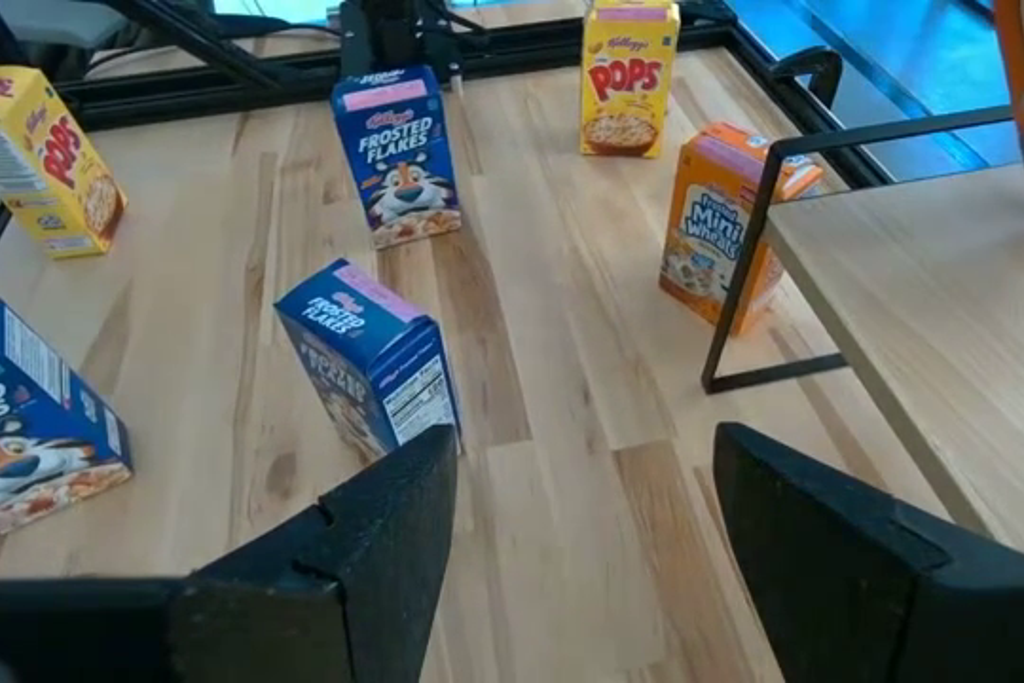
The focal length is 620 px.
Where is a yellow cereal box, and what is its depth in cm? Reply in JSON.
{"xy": [12, 129], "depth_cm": 42.0}
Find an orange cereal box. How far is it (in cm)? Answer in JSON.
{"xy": [723, 154], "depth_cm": 35.8}
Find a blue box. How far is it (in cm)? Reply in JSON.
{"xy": [365, 338], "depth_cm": 27.6}
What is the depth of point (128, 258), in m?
0.500
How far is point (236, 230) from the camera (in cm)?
51.9
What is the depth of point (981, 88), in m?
2.248
